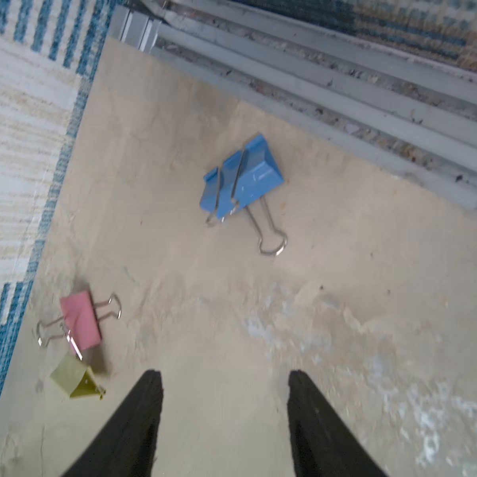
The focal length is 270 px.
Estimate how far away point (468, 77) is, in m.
0.160
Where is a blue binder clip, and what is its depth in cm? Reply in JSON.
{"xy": [237, 184], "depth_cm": 16.7}
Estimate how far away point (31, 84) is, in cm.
25.6
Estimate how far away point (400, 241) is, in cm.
14.6
